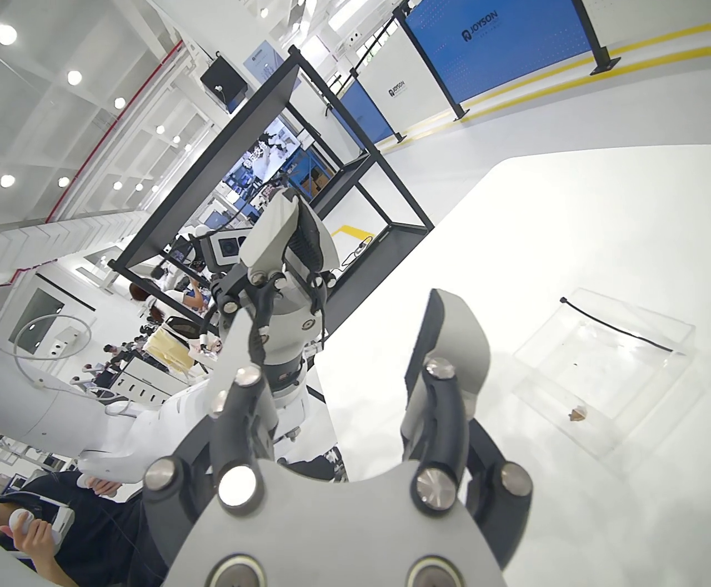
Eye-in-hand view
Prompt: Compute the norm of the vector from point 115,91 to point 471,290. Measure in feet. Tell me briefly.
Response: Around 15.0 feet.

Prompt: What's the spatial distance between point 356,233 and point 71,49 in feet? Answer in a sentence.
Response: It's about 10.3 feet.

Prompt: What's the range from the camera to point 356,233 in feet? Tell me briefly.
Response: Maybe 8.4 feet.

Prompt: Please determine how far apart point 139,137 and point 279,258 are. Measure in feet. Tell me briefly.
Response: ~16.8 feet

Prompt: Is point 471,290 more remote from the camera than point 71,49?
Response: no

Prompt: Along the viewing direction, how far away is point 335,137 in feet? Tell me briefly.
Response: About 10.9 feet.

